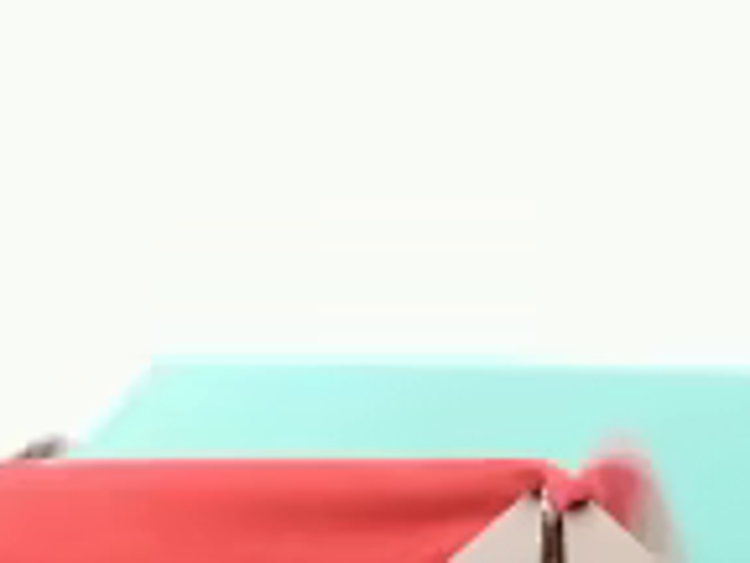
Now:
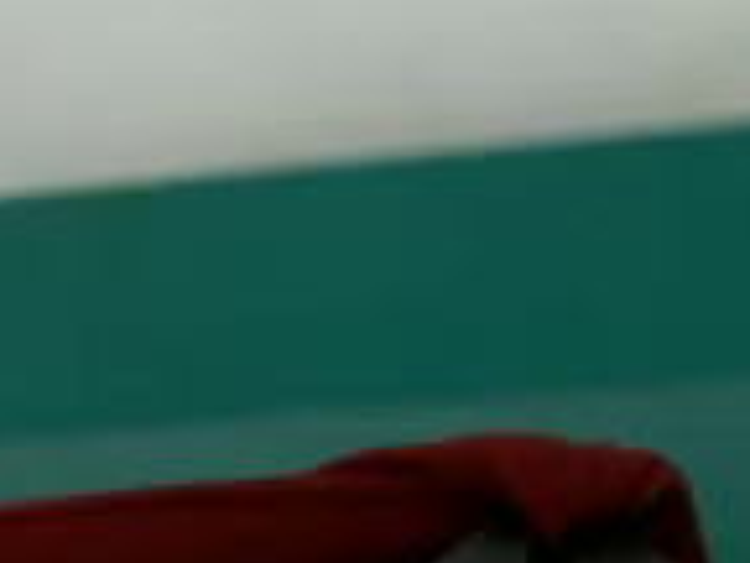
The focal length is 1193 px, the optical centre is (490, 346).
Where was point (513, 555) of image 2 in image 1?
on the gripper
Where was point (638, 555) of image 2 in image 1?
on the gripper
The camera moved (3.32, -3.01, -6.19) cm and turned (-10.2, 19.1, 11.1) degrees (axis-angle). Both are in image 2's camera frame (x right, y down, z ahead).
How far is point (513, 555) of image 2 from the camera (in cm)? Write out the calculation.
Same point in image 1: it moves with the camera, so can't triangulate
Depth by eye ≈ 14.2 cm
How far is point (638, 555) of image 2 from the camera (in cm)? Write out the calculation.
Same point in image 1: it moves with the camera, so can't triangulate
Depth by eye ≈ 14.1 cm
